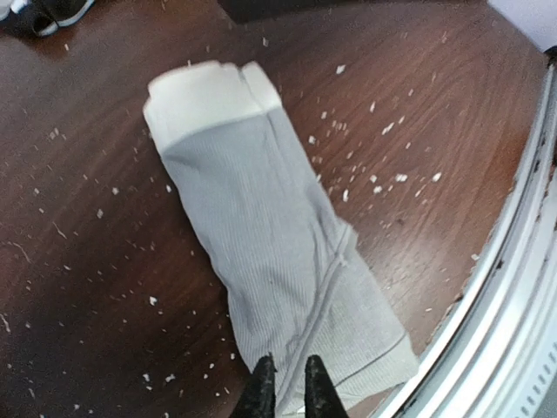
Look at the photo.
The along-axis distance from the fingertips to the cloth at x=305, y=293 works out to 6.0cm.
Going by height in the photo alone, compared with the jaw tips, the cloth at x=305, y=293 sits higher.
